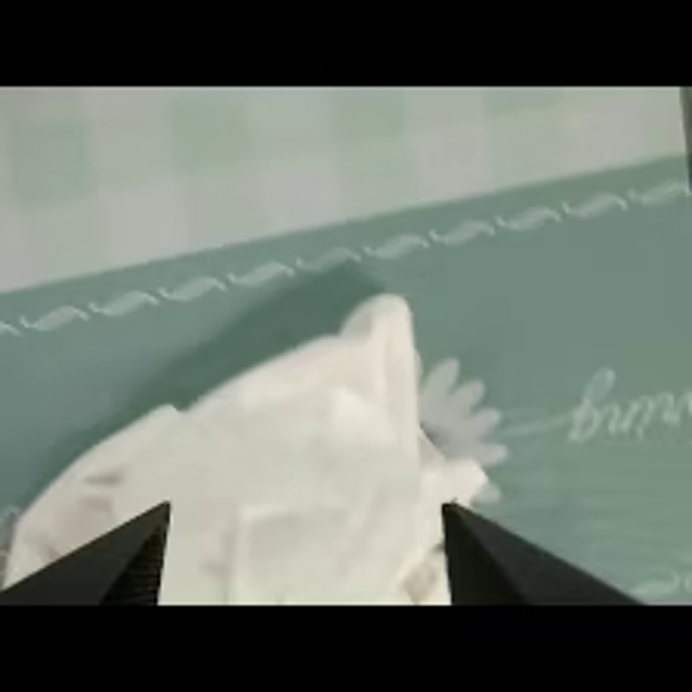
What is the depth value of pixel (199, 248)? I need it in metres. Close to 0.375 m.
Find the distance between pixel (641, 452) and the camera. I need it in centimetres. Roughly 39.4 cm from the viewpoint.
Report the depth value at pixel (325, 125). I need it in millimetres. About 373 mm from the camera.
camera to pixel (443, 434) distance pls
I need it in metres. Looks like 0.385 m.
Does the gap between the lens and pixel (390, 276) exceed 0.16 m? Yes.
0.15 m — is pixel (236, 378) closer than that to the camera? No.
